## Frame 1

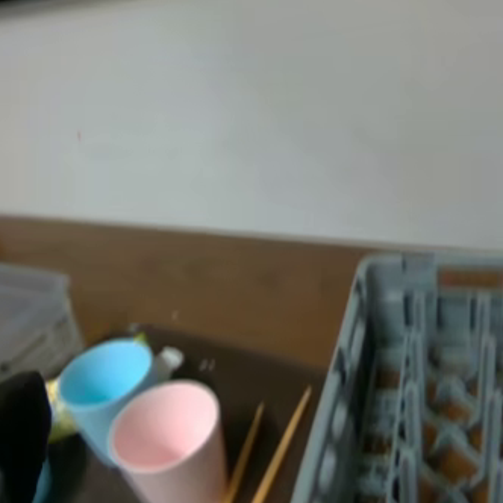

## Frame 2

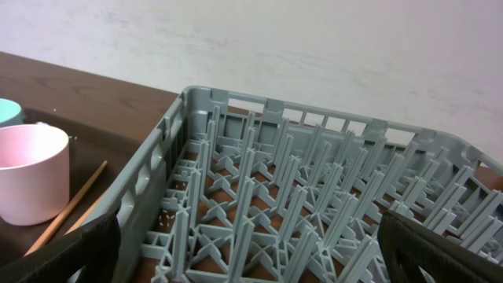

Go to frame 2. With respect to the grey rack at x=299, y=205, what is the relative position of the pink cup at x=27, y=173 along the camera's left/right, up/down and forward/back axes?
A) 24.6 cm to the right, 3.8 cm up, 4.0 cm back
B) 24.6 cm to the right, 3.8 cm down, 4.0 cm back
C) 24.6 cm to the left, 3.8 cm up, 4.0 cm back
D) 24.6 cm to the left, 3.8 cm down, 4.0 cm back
C
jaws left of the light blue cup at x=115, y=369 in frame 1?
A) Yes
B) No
B
